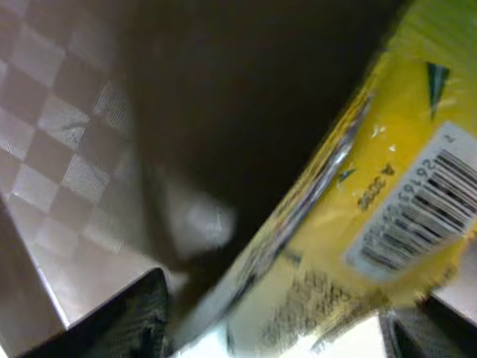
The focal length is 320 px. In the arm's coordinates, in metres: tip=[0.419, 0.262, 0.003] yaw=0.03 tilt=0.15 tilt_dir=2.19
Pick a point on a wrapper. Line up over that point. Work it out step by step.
Wrapper: pixel (399, 149)
Going straight down, the gripper lands at: (265, 296)
Offset right in the image ≈ 0.026 m
Offset up in the image ≈ 0.048 m
Image right, in the arm's axes = (cos(yaw), sin(yaw)) = (cos(0.03), sin(0.03)) = (1.000, 0.030)
Image up, in the arm's axes = (-sin(yaw), cos(yaw)) = (-0.030, 1.000)
Move = offset right * image right + offset up * image up = 0.026 * (1.000, 0.030) + 0.048 * (-0.030, 1.000) = (0.025, 0.049) m
Target = tip + move = (0.419, 0.262) + (0.025, 0.049) = (0.444, 0.311) m
Distance to move = sqrt(0.025^2 + 0.049^2) = 0.055 m
Lined up before moving (within 0.02 m)? 0.055 >= 0.02, so no
